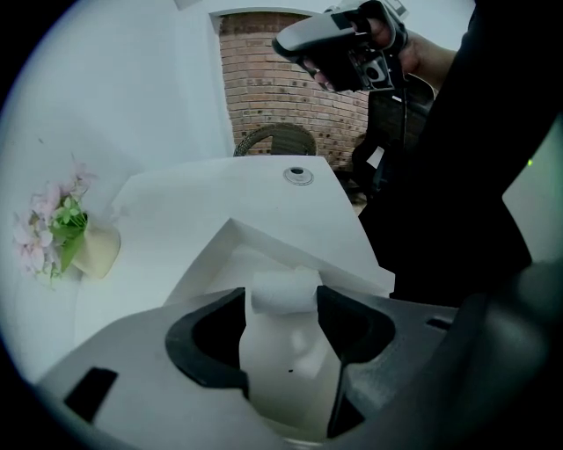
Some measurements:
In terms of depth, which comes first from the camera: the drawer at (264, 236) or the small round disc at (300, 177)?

the drawer

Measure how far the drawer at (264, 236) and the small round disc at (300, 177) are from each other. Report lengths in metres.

roughly 0.199 metres

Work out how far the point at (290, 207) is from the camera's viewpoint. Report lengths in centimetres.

roughly 22.9 centimetres

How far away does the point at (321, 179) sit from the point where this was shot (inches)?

roughly 11.1 inches

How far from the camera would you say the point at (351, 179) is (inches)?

roughly 59.4 inches

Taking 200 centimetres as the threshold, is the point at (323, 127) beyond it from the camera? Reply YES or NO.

NO

